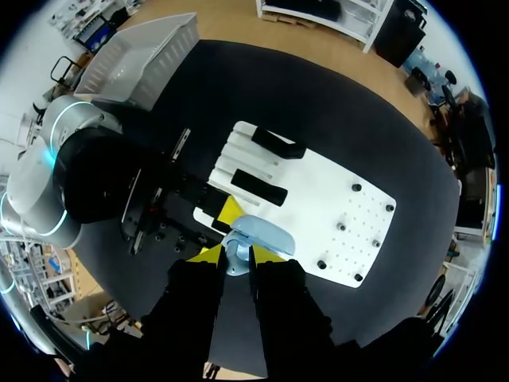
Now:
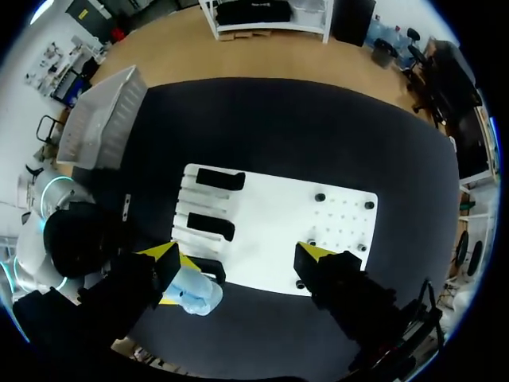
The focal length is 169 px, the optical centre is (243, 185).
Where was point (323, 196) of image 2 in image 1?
[359, 187]
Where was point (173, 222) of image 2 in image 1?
[210, 176]
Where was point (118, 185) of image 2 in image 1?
[148, 126]
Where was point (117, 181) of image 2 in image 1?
[144, 122]
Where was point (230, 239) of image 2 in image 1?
[279, 204]
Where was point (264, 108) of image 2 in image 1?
[322, 94]
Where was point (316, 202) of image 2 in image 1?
[352, 191]
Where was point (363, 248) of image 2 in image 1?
[377, 244]
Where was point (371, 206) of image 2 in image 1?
[391, 209]
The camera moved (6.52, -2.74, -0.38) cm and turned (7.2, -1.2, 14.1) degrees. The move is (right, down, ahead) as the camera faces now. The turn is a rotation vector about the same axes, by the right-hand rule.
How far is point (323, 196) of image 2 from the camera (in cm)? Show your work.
Match in image 1: (359, 187)
Lens distortion: too large to triangulate
Depth by eye ≈ 19.8 cm
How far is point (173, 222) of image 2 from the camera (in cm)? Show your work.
Match in image 1: (210, 176)
Lens distortion: too large to triangulate
Depth by eye ≈ 23.8 cm
